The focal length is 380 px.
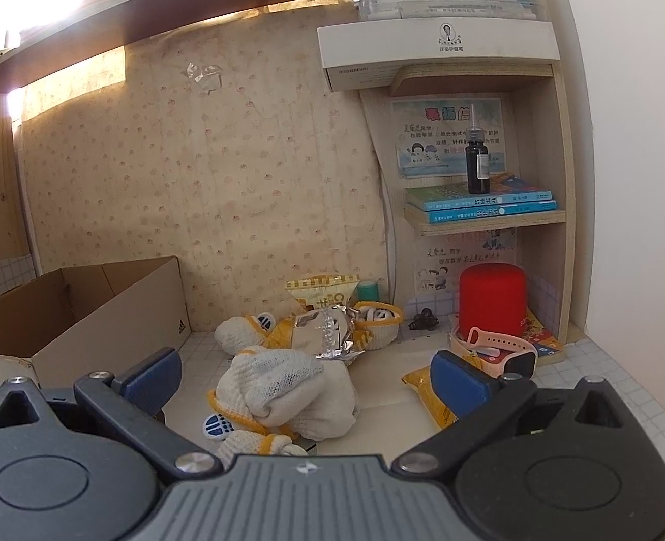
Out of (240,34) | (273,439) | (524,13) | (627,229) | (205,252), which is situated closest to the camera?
(273,439)

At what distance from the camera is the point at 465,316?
1.279 feet

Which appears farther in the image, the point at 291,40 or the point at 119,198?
the point at 119,198

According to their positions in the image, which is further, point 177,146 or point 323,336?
point 177,146

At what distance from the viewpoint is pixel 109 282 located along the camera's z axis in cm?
49.5

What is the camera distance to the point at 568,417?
0.214 feet

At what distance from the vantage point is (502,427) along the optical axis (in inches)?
2.71

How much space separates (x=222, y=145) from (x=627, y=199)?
0.48 metres

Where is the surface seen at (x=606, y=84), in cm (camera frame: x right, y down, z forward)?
(28.5, -18.6, 27.8)

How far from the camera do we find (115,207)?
48.1 cm

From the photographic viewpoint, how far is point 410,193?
42.0 centimetres

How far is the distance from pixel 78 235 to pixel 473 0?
0.61 meters

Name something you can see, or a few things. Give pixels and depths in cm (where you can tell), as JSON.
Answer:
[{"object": "pink watch", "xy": [501, 352]}, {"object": "red cylinder", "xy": [493, 296], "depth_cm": 36.0}]

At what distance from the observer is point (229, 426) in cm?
25.6

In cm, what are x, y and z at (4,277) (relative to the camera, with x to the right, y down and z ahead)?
(-52.5, 1.5, 44.1)

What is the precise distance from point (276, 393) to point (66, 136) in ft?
1.69

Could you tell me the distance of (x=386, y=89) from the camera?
1.346 feet

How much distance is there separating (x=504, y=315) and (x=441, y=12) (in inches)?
11.74
